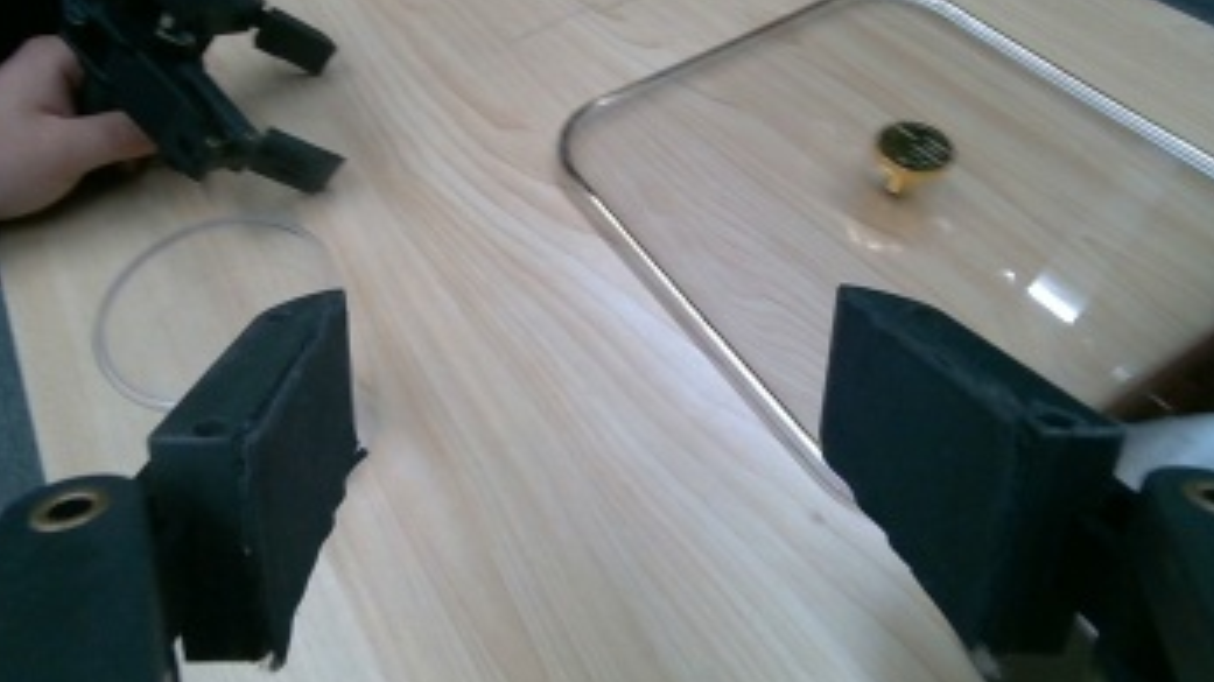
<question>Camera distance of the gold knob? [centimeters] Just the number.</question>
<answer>32.8</answer>
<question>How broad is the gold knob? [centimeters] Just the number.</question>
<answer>3.0</answer>
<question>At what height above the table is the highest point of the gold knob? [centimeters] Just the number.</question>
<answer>2.8</answer>
